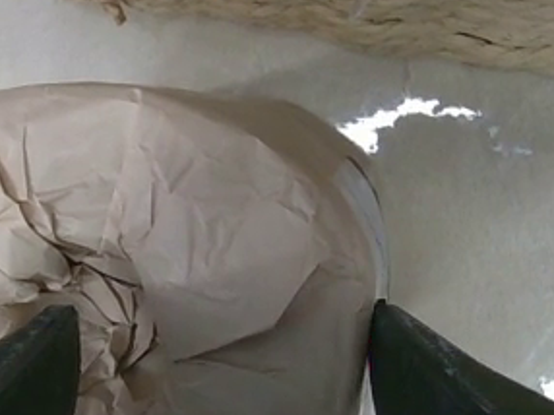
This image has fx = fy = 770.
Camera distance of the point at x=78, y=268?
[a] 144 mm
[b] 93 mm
a
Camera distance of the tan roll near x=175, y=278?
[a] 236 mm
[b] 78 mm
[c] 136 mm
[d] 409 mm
c
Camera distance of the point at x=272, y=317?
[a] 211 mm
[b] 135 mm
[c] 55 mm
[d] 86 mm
b
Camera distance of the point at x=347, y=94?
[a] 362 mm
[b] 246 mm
b
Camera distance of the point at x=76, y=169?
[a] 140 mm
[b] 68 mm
a
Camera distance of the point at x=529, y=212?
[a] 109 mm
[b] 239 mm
b
